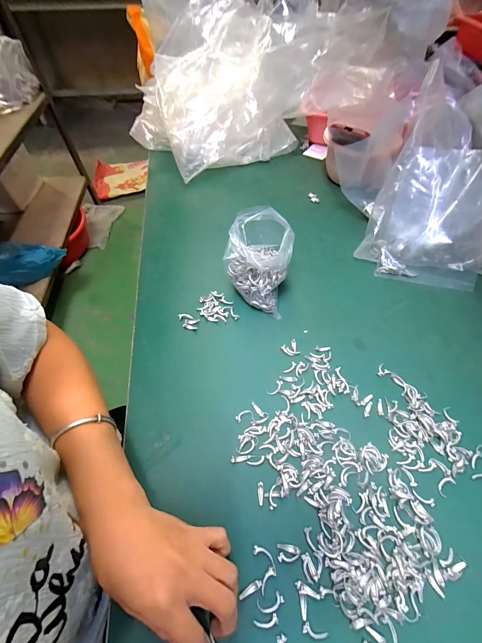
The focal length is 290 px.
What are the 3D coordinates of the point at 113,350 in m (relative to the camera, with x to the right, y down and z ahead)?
(-0.530, 0.120, 1.198)

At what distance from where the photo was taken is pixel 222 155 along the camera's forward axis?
60.3 cm

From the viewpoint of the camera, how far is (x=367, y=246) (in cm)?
48.0

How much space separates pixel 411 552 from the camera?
0.266m

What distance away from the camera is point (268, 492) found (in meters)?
0.292

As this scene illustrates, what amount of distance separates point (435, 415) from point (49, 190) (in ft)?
6.271

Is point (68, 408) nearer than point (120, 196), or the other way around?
point (68, 408)

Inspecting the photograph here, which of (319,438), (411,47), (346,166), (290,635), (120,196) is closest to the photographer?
(290,635)

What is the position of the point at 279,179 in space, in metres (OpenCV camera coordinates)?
(0.084, -0.314, 0.633)

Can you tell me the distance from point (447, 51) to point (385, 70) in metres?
0.193

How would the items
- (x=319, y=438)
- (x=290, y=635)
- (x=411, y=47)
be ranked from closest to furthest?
(x=290, y=635) < (x=319, y=438) < (x=411, y=47)

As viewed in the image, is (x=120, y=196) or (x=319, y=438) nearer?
(x=319, y=438)

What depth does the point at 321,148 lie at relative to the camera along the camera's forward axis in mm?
708

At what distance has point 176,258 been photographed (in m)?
0.503

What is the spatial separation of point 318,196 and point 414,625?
619 mm

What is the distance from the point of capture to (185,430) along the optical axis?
330 millimetres

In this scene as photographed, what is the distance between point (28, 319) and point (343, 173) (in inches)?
21.14

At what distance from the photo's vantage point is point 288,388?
0.358m

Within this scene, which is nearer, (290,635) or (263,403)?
(290,635)

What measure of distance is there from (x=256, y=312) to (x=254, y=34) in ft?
1.876

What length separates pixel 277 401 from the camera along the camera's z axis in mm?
349

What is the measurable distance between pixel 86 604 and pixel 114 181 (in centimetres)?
205.4

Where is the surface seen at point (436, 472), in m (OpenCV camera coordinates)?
(0.207, 0.160, 0.305)
